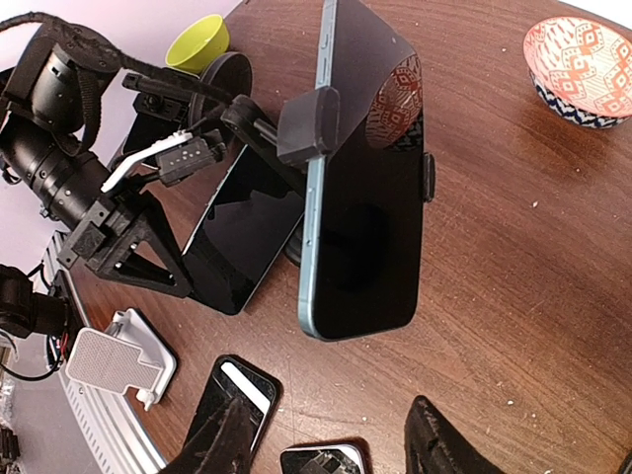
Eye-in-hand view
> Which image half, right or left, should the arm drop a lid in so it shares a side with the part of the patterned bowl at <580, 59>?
Right
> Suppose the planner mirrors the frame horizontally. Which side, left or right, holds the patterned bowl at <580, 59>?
Left
